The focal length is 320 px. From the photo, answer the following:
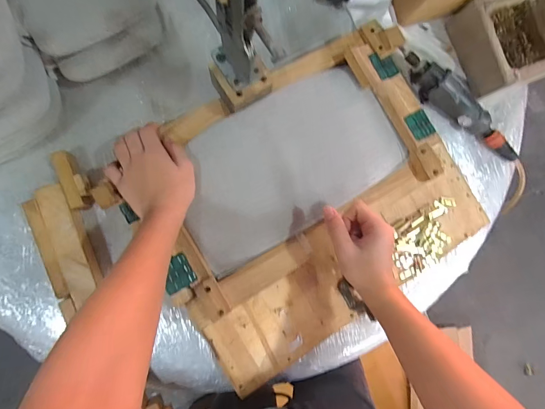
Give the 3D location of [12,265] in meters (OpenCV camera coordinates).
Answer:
(-0.406, 0.096, 0.500)

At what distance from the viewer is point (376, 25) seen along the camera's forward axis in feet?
1.785

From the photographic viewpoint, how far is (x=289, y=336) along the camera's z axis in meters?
0.529

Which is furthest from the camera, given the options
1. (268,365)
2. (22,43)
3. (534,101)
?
(534,101)

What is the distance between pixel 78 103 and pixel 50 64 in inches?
2.52

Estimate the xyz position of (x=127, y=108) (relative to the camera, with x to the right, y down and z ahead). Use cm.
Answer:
(-24.6, -16.1, 54.1)

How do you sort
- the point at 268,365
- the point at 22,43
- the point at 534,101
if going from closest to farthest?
the point at 22,43 → the point at 268,365 → the point at 534,101

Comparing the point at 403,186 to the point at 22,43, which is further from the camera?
the point at 403,186

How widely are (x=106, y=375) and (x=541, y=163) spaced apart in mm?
2056

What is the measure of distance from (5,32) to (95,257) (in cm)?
31.4

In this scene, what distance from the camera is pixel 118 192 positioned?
45.4 cm

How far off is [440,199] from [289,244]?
30.1cm

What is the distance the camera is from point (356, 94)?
1.707 ft

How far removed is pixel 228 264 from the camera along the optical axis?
0.482 m

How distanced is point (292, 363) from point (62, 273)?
39.2cm

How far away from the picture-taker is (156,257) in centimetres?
34.7

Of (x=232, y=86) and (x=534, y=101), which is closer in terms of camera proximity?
(x=232, y=86)

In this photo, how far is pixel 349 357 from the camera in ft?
1.873

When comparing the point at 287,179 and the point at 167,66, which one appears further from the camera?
the point at 167,66

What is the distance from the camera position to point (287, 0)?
594 millimetres

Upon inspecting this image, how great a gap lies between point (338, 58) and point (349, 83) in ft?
0.179

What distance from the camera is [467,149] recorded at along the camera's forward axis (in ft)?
2.046

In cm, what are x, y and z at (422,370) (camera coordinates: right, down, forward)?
(16.7, 18.5, 35.6)
